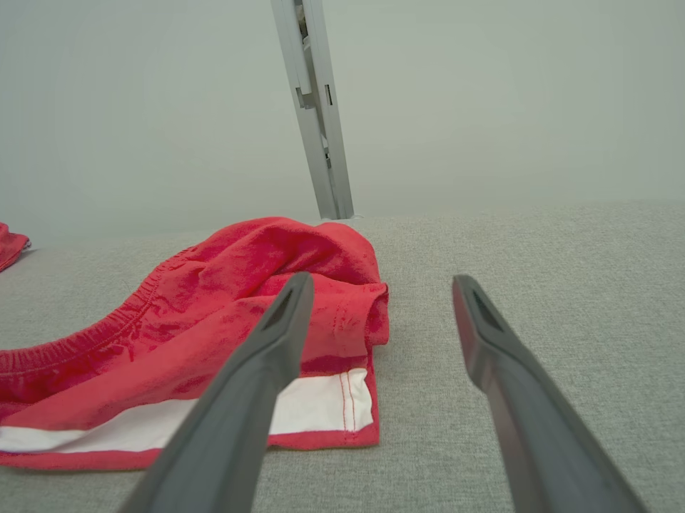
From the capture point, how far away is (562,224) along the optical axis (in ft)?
1.19

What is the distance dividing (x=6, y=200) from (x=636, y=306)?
1192 mm

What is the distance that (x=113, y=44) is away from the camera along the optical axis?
649mm

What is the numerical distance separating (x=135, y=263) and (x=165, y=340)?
199 mm

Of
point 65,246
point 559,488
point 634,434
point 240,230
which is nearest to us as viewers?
point 559,488

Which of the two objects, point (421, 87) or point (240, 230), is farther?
point (421, 87)

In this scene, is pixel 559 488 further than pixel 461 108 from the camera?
No

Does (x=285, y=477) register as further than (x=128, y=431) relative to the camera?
No

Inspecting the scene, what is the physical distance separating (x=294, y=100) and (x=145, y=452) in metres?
0.61

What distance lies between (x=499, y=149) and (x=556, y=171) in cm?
12.3

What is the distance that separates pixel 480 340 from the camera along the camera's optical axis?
3.14 inches

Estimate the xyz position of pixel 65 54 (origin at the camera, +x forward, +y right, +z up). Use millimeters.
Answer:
(668, -515, 376)

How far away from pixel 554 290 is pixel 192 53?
0.69m

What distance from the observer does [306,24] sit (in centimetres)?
60.6

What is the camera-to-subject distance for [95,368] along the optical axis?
263 mm

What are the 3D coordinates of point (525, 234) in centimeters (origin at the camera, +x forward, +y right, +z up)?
(34.9, 18.9, 2.3)

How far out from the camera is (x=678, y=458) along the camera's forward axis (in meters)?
0.16

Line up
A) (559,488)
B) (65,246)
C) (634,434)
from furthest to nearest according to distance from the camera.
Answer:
1. (65,246)
2. (634,434)
3. (559,488)

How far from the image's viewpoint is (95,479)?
0.679 ft

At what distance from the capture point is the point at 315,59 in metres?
0.62

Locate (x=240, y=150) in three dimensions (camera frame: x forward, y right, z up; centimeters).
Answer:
(72.7, -20.3, 21.4)

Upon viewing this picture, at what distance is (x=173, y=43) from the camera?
2.088 feet

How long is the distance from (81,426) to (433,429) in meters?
0.20
